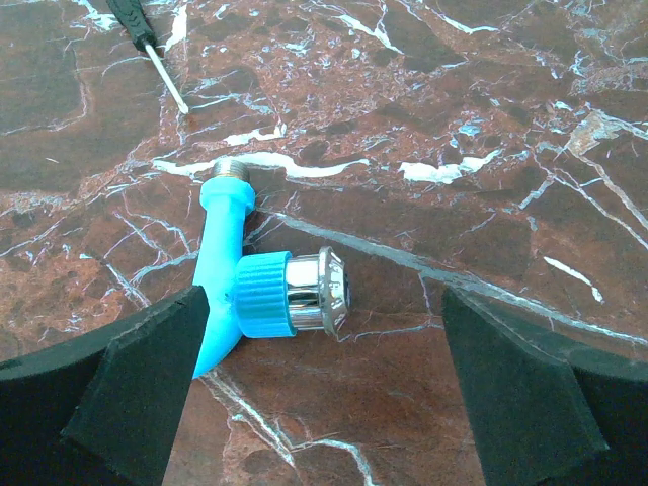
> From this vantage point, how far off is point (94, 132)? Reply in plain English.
The estimated depth of point (94, 132) from the camera is 24.4 centimeters.
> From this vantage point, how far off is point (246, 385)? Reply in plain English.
The estimated depth of point (246, 385) from the camera is 18.1 centimeters.
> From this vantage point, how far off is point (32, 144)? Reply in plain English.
The estimated depth of point (32, 144) from the camera is 24.4 centimeters.
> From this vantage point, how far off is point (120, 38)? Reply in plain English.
The estimated depth of point (120, 38) from the camera is 27.4 centimeters.
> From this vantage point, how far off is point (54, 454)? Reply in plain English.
The estimated depth of point (54, 454) from the camera is 6.9 centimeters.
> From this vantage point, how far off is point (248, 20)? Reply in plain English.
The estimated depth of point (248, 20) from the camera is 27.2 centimeters.
